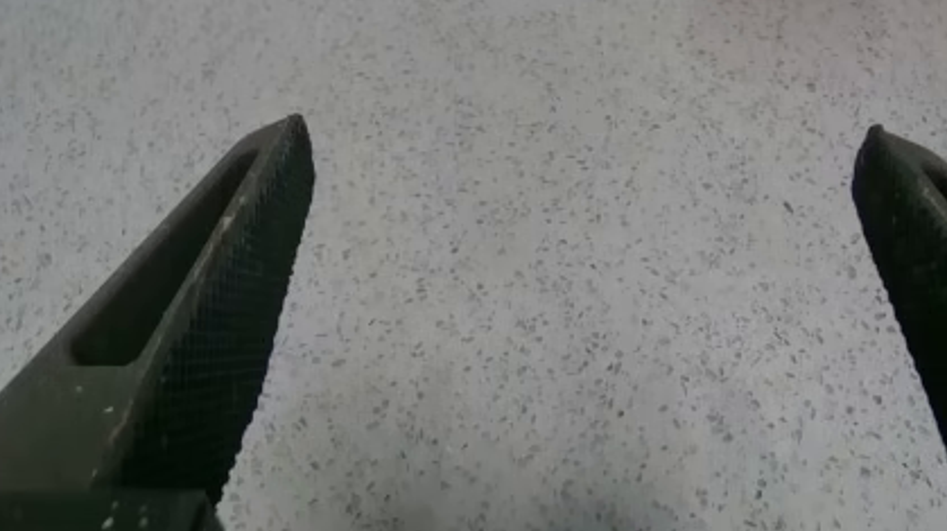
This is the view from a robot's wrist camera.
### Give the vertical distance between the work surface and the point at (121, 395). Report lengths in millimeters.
About 198 mm.

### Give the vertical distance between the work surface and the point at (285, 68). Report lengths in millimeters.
About 0 mm.

